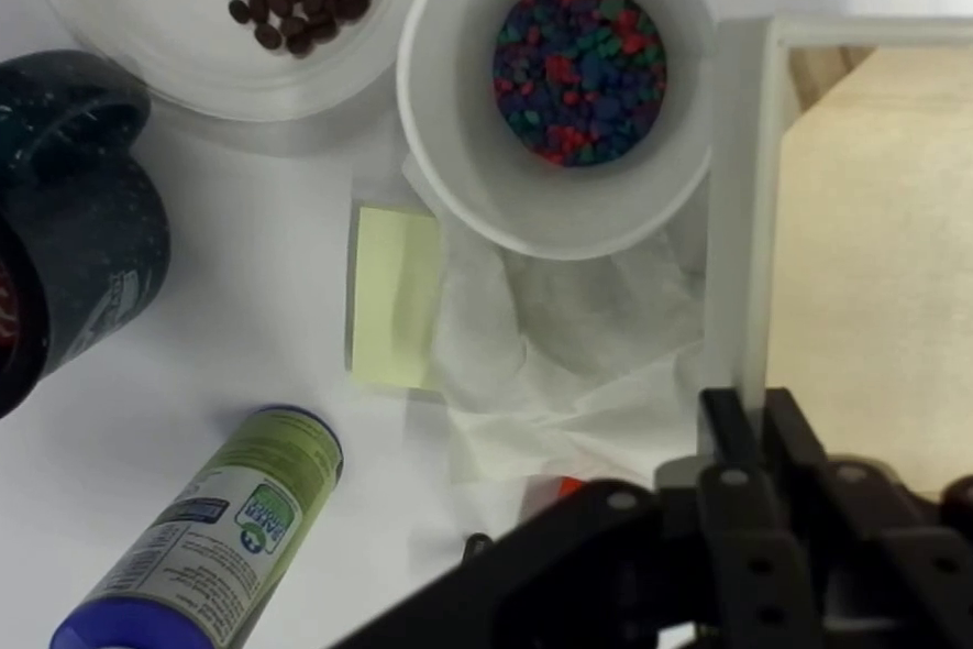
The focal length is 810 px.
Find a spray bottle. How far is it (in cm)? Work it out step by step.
Position in the image: (210, 554)
Edge pixels: (141, 535), (252, 631)
Span in pixels = √((252 − 141)² + (631 − 535)²) = 147 px
Actual span ≈ 4.8 cm
Distance = focal length × actual span / span in pixels = 810 × 4.8 / 147 = 26.4 cm
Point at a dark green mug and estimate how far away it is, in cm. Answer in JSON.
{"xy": [110, 240], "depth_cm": 28.7}
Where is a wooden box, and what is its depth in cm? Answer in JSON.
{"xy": [918, 286], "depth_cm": 21.6}
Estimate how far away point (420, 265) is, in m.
0.324
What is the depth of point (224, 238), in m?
0.330
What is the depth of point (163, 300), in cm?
33.9
